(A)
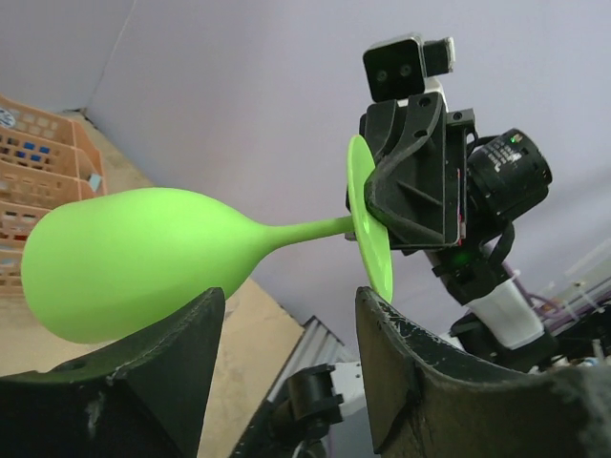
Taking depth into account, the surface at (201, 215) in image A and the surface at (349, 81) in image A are 0.587 m apart.
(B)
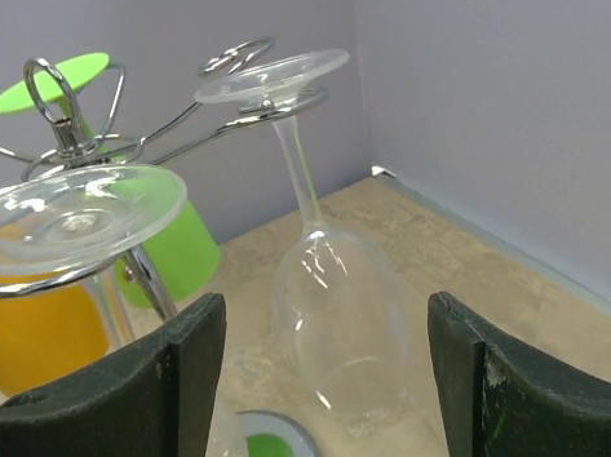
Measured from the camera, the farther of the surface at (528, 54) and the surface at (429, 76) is the surface at (429, 76).
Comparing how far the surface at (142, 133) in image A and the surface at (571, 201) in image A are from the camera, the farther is the surface at (142, 133) in image A.
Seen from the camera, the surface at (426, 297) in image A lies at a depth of 0.789 m.
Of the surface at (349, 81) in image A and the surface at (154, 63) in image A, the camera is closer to the surface at (349, 81) in image A.
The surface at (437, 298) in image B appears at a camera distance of 0.136 m.
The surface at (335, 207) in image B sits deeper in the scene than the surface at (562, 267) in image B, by 0.194 m.
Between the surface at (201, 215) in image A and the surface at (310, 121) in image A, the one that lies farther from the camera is the surface at (310, 121) in image A.
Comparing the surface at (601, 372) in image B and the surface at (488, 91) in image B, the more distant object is the surface at (488, 91) in image B.
